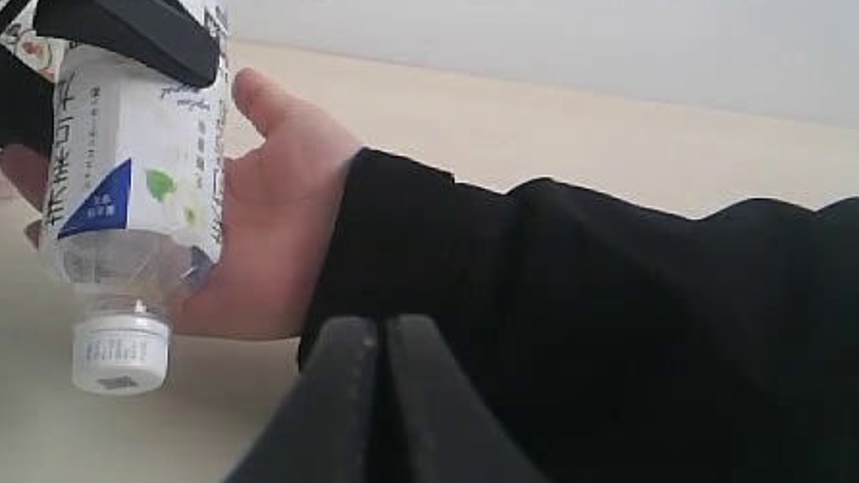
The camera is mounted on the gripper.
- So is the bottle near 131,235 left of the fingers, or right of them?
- Left.
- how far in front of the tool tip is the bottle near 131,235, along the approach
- 5.8 in.
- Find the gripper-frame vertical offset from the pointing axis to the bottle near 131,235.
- 2.1 in down.
